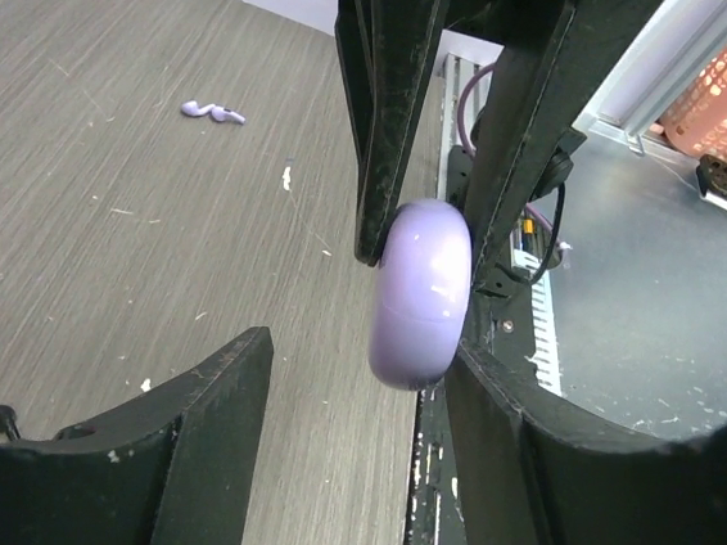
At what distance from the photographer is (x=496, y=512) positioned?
91 millimetres

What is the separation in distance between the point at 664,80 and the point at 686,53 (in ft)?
0.132

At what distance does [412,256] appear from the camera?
110 mm

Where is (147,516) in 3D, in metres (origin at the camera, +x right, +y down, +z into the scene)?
(-0.028, 0.031, 0.064)

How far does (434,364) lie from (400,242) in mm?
28

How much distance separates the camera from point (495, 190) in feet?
0.393

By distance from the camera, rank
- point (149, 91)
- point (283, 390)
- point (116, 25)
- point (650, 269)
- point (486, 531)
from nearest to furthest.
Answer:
point (486, 531) < point (283, 390) < point (149, 91) < point (116, 25) < point (650, 269)

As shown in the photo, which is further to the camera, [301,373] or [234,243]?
[234,243]

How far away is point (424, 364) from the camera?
4.42 inches

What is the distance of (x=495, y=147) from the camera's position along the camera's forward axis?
0.414ft

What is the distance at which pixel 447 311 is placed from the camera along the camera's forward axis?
10.7 cm

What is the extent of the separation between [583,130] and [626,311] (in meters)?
0.315

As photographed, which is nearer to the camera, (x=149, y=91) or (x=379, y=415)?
(x=379, y=415)

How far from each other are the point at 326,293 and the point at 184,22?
0.382m

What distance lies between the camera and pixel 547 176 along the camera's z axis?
1.431ft

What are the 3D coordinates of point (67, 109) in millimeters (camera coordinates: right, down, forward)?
(-265, -145, 448)

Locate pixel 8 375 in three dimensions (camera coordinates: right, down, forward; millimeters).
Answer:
(-222, 65, 310)

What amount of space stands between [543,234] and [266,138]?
1.034 ft

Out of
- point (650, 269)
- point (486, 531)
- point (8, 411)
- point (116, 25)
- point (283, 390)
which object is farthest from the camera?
point (650, 269)

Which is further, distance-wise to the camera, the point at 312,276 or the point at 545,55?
the point at 312,276

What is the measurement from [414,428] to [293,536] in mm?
116

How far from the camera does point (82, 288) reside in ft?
1.173

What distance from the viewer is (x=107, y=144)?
43.9 centimetres
